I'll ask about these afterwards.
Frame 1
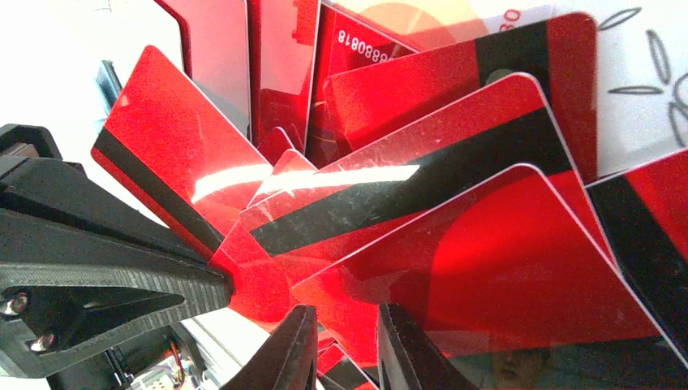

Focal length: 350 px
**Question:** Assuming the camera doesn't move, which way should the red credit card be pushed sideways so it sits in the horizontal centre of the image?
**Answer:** right

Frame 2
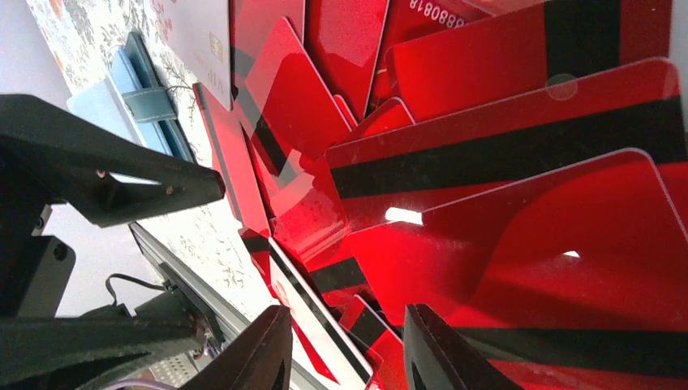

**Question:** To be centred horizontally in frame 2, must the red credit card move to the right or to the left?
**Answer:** left

